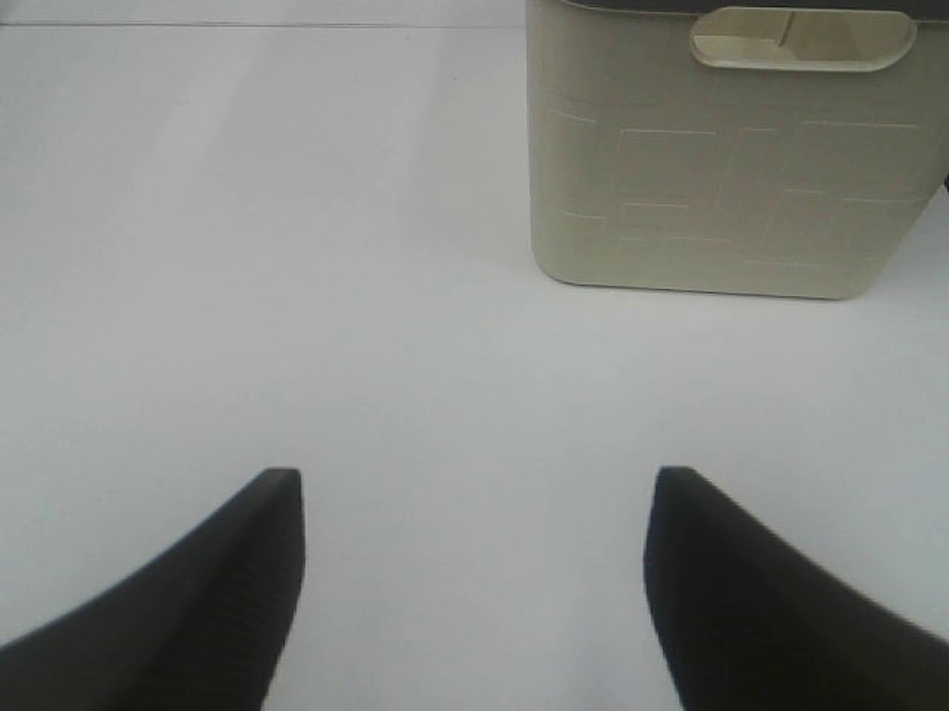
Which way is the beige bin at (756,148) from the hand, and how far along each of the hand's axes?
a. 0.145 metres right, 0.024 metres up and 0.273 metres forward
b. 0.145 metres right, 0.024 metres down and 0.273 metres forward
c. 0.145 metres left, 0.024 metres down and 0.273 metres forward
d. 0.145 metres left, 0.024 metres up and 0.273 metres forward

a

